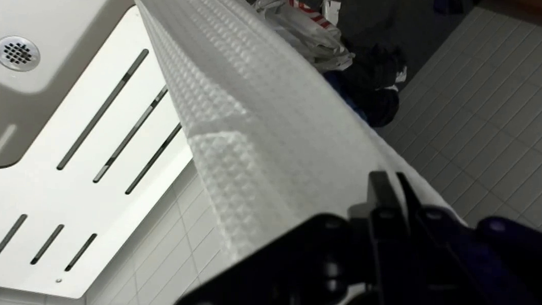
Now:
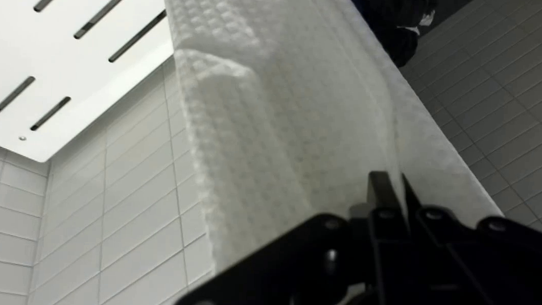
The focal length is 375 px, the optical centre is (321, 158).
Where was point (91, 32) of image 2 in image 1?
[107, 174]
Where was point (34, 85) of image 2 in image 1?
[63, 230]
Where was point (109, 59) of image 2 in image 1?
[125, 192]
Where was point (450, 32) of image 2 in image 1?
[426, 82]
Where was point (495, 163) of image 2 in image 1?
[500, 195]
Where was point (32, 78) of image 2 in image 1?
[62, 226]
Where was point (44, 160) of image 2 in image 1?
[80, 295]
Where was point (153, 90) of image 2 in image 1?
[168, 208]
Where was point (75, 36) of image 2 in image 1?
[94, 180]
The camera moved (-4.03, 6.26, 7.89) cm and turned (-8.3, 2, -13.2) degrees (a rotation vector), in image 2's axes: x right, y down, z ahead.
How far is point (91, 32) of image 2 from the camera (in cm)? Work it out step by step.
Same point in image 1: (107, 174)
Lens distortion: small
Without the rotation = (107, 174) rotated by (8.3, -2, 13.2) degrees = (95, 67)
Shift in y = 67 − 32 = 35 px
Pixels from centre = 67 − 158 = -91 px
Depth = (focal length × move down − pixels from centre × move ahead) ÷ shift = (375 × 6.26 − (-91) × 7.89) ÷ 35 = (2347.5 − (-717.99)) ÷ 35 = 3065.49 ÷ 35 = 87.6 cm
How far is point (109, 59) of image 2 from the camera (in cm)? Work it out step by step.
Same point in image 1: (125, 192)
Lens distortion: small
Without the rotation = (125, 192) rotated by (8.3, -2, 13.2) degrees = (110, 90)
Shift in y = 90 − 59 = 31 px
Pixels from centre = 90 − 158 = -68 px
Depth = (focal length × move down − pixels from centre × move ahead) ÷ shift = (375 × 6.26 − (-68) × 7.89) ÷ 31 = (2347.5 − (-536.52)) ÷ 31 = 2884.02 ÷ 31 = 93.0 cm
